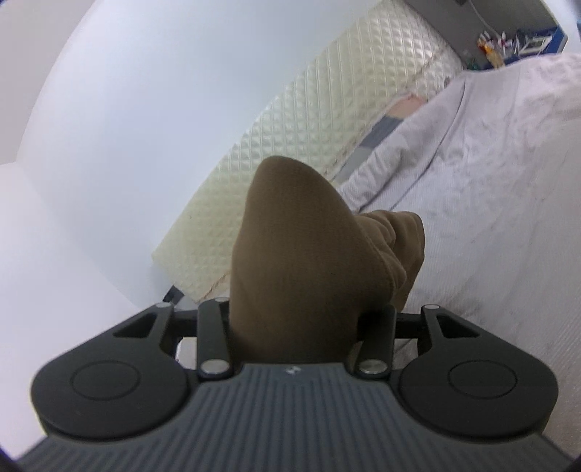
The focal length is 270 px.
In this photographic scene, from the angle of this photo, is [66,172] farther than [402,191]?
Yes

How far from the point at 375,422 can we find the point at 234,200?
1210 mm

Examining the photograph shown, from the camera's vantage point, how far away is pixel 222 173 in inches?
46.57

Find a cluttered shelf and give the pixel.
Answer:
(515, 39)

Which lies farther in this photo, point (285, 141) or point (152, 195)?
point (152, 195)

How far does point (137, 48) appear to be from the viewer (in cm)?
103.4

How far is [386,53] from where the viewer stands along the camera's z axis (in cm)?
94.1

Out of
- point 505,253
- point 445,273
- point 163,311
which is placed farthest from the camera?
point 445,273

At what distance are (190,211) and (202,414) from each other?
1.313m

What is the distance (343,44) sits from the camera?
3.152ft

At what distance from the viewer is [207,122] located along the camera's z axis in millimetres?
1186

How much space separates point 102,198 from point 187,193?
0.606 metres

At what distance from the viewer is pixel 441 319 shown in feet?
0.256

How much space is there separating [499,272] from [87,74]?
1925 millimetres

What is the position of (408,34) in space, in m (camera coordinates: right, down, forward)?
(0.514, -0.871, 0.898)

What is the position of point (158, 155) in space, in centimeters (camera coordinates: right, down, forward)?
(-70.4, -37.8, 124.5)

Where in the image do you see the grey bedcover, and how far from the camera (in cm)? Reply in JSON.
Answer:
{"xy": [490, 181], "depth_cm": 41.8}

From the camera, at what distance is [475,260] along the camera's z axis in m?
0.346

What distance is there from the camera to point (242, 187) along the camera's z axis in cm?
118.3
